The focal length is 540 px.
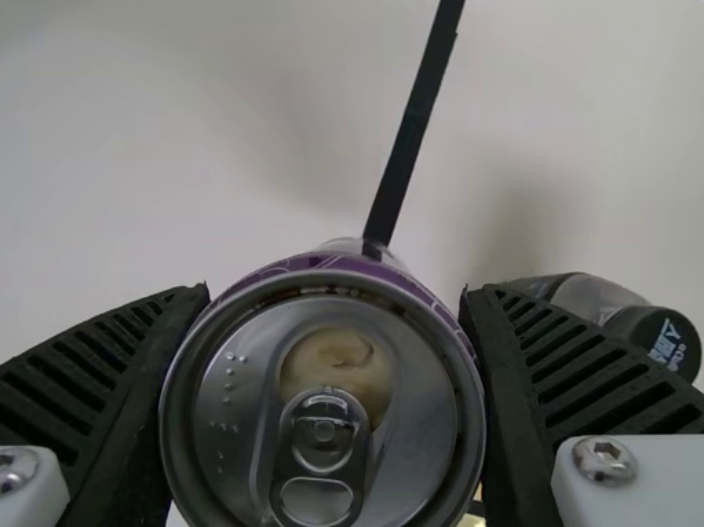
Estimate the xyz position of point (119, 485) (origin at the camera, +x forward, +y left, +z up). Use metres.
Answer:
(0.071, 0.030, -0.029)

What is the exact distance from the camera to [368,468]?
0.292 feet

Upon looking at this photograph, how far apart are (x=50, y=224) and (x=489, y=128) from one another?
30.0 cm

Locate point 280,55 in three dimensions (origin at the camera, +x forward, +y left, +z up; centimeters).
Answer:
(36.9, 4.8, 14.1)

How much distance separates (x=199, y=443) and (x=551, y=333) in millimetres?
64

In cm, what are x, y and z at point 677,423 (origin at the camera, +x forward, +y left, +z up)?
(7.4, -4.6, -2.3)

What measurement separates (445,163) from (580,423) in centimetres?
32.5

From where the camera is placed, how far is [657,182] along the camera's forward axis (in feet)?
1.353

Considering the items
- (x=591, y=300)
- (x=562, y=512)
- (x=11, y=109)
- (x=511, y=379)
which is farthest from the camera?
(x=11, y=109)

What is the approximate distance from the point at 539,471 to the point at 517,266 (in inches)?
13.19

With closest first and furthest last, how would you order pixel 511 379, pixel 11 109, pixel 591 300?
pixel 511 379 < pixel 591 300 < pixel 11 109

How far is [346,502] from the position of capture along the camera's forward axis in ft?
0.285

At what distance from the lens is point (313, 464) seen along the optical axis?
8.7cm

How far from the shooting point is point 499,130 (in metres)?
0.392

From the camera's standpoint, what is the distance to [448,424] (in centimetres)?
9.1

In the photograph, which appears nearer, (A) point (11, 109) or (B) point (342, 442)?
(B) point (342, 442)

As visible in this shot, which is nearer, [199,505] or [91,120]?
[199,505]

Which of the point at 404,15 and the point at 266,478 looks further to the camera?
the point at 404,15

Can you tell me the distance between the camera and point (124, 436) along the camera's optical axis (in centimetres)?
7.8

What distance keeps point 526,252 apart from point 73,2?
346 millimetres

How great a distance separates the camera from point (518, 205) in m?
0.391

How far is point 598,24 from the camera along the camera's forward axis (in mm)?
411

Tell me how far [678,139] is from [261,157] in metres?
0.327
